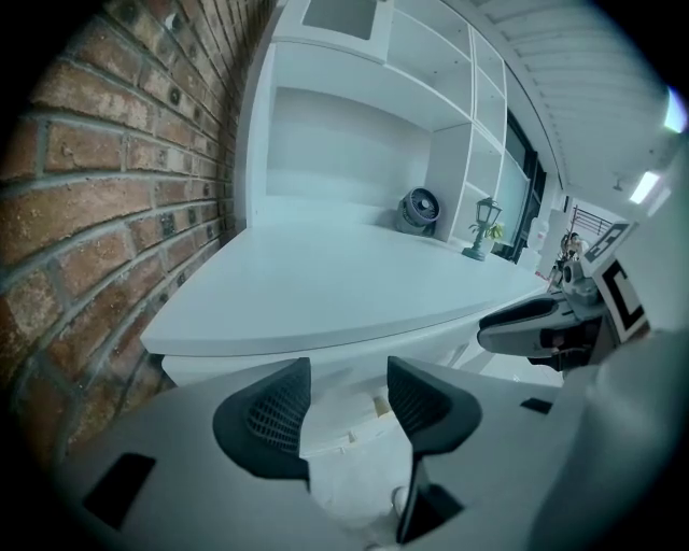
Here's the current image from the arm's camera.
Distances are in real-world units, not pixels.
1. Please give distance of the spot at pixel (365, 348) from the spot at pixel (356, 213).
0.622 meters
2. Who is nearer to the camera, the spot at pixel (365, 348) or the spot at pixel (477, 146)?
The spot at pixel (365, 348)
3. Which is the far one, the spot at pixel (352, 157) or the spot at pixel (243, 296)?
The spot at pixel (352, 157)
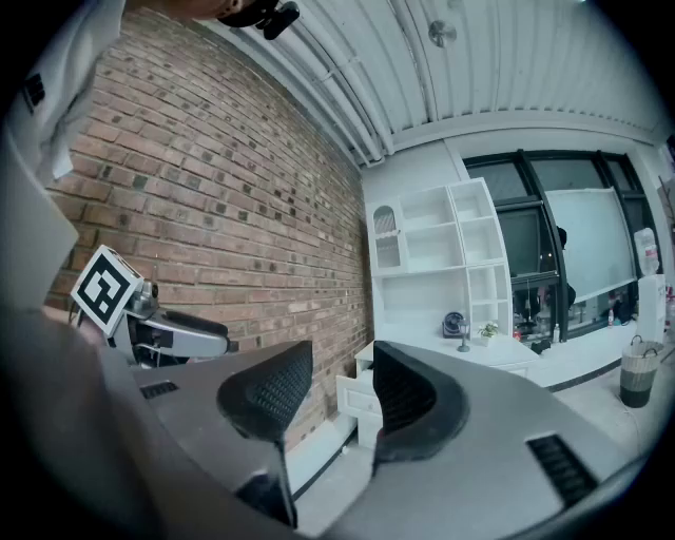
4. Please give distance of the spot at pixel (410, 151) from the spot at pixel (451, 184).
0.877 meters
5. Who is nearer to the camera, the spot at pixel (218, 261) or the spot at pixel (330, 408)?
The spot at pixel (218, 261)
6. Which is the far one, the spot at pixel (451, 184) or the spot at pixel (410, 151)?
The spot at pixel (410, 151)
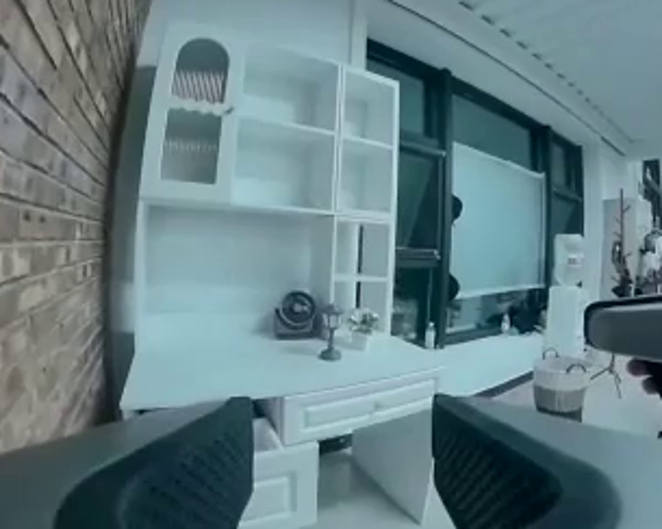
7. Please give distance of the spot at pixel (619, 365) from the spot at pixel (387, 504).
2.858 meters
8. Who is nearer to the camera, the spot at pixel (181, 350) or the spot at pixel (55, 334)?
The spot at pixel (55, 334)
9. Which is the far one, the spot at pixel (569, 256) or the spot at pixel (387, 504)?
The spot at pixel (569, 256)
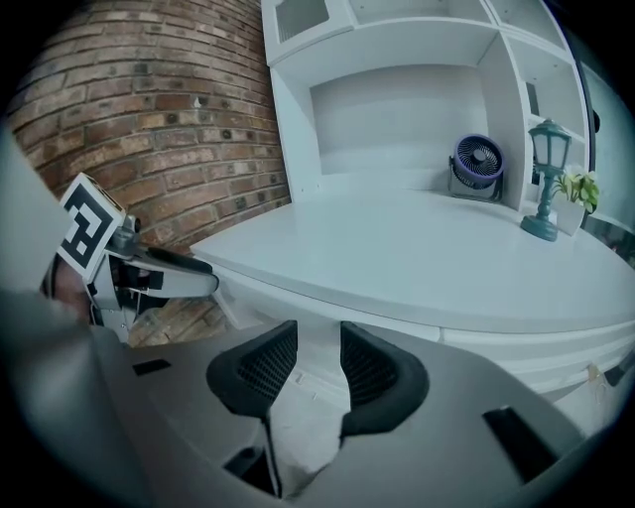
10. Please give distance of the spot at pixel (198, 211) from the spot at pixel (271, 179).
0.330 meters
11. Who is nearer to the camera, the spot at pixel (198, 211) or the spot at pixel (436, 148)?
The spot at pixel (198, 211)
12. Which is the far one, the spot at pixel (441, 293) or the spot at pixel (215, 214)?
The spot at pixel (215, 214)
